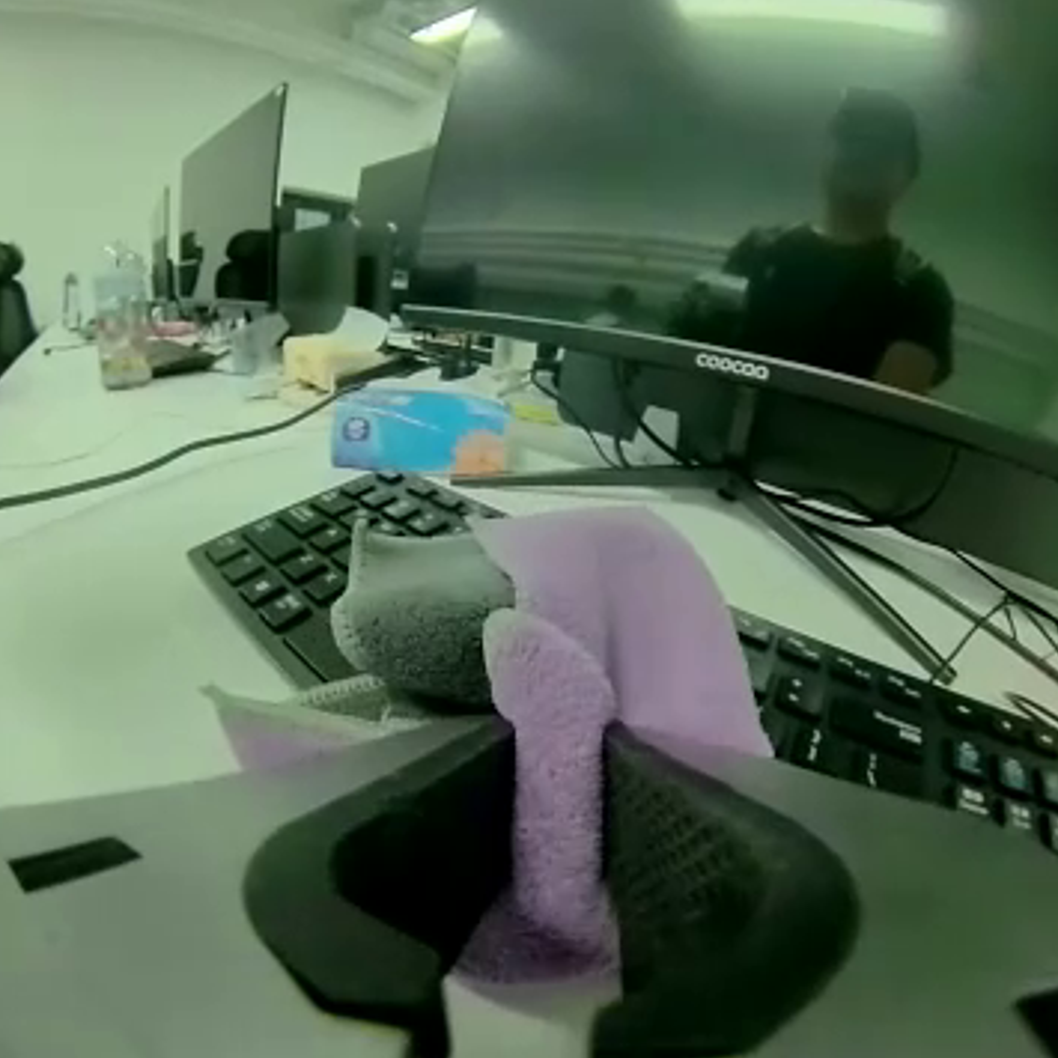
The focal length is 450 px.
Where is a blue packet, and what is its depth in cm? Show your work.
Pixel: (412, 433)
Edge pixels: (332, 423), (507, 435)
Size in the image = sqrt((507 - 332)**2 + (435 - 423)**2) = 175 px
Real size ~ 13.8 cm
Distance from the camera = focal length * real size / size in the image = 450 * 13.8 / 175 = 35.5 cm
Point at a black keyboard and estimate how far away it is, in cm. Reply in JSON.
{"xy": [937, 761], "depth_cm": 10.8}
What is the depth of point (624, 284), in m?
0.287
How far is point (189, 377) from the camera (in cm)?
61.3
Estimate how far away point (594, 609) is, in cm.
10.8
